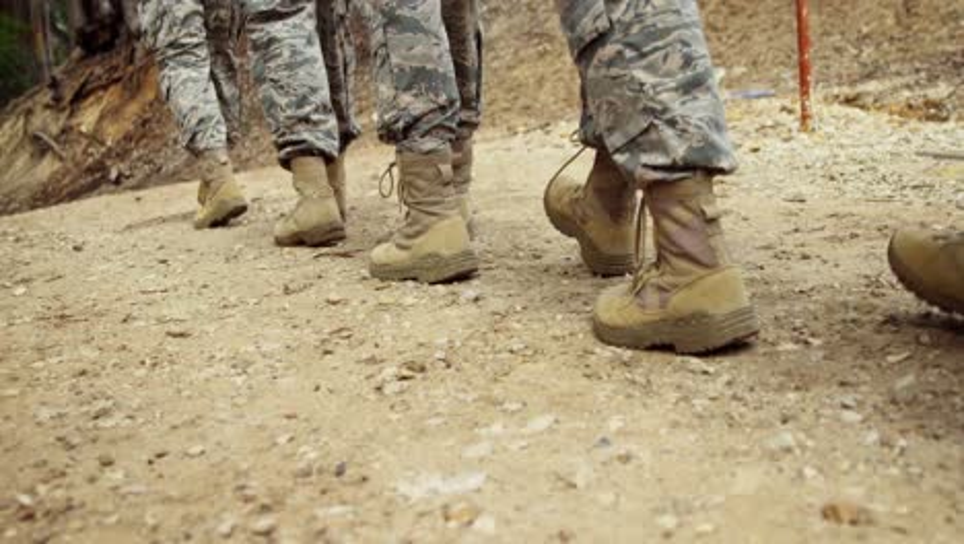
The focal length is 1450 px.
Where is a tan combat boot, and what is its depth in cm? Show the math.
Pixel: (680, 281)
Edges: (666, 345), (703, 178)
Size in the image = √((703 − 666)² + (345 − 178)²) = 171 px
Physical size ≈ 26.4 cm
Depth = focal length × physical size / size in the image = 1450 × 26.4 / 171 = 223.9 cm
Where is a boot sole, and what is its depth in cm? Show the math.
Pixel: (686, 332)
Edges: (600, 338), (759, 326)
Size in the image = √((759 − 600)² + (338 − 326)²) = 159 px
Physical size ≈ 24.6 cm
Depth = focal length × physical size / size in the image = 1450 × 24.6 / 159 = 224.3 cm
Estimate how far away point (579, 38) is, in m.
2.28
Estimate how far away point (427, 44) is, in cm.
268.0
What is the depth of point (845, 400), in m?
2.06
